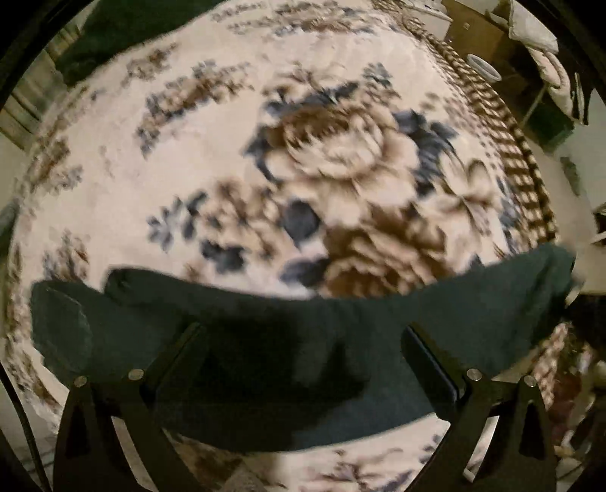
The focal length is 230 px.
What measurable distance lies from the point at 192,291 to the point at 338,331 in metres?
0.14

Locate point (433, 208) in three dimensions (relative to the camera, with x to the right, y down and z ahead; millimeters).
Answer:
(151, -54, 238)

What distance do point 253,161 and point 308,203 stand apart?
0.09 metres

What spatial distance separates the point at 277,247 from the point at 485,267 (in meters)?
0.25

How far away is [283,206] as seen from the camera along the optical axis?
243 mm

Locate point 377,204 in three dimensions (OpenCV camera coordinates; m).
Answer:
(0.079, -0.054, 0.241)

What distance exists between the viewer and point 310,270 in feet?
0.74

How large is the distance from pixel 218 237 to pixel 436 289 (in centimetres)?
23.5

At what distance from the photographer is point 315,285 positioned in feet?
0.73

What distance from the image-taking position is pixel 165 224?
0.791 feet

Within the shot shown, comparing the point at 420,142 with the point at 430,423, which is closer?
the point at 430,423

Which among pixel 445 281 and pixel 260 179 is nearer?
pixel 445 281

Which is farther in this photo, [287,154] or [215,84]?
[215,84]

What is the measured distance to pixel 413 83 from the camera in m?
0.28

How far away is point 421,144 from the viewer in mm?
255

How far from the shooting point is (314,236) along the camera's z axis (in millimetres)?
234

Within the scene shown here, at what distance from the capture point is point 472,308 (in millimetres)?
201

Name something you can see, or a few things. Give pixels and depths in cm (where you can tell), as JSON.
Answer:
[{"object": "floral blanket", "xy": [235, 159], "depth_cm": 25.7}, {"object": "cup", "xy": [483, 68]}, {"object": "dark green cloth", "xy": [125, 30]}]
